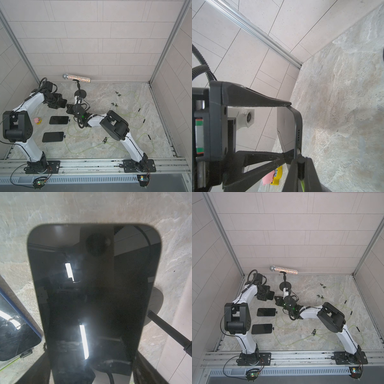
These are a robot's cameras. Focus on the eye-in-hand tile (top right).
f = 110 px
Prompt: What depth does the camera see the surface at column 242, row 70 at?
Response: 0.506 metres, roughly.

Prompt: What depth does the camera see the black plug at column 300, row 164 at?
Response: 0.080 metres, roughly.

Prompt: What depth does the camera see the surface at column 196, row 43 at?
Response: 0.450 metres, roughly.

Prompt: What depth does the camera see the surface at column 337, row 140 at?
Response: 0.196 metres, roughly.

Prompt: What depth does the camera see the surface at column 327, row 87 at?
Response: 0.295 metres, roughly.

